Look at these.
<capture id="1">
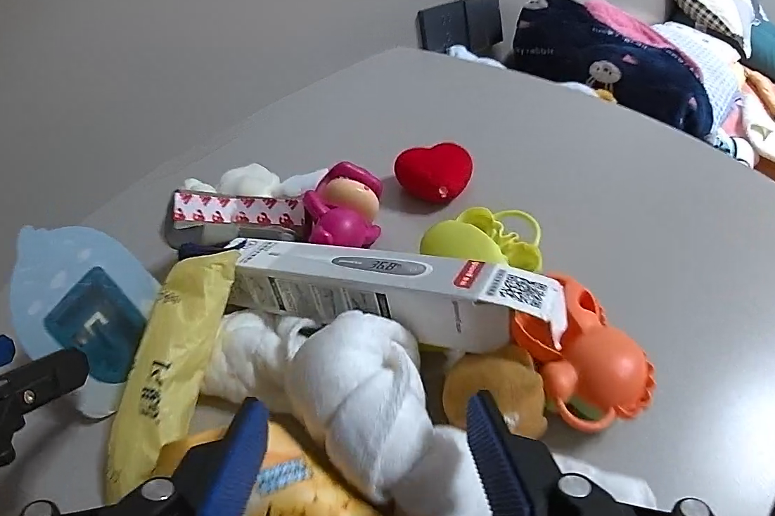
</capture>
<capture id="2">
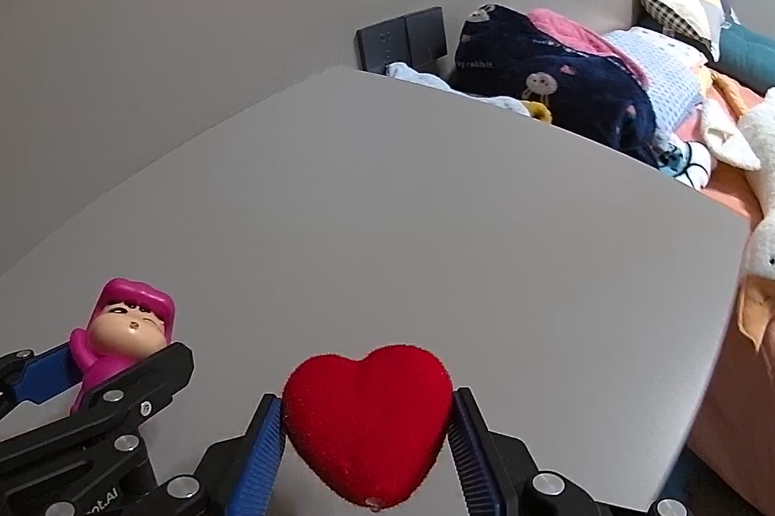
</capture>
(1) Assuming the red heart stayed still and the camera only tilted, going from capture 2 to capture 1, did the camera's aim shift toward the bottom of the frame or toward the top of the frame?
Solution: toward the bottom of the frame
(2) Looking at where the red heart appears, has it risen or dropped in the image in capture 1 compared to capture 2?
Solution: risen
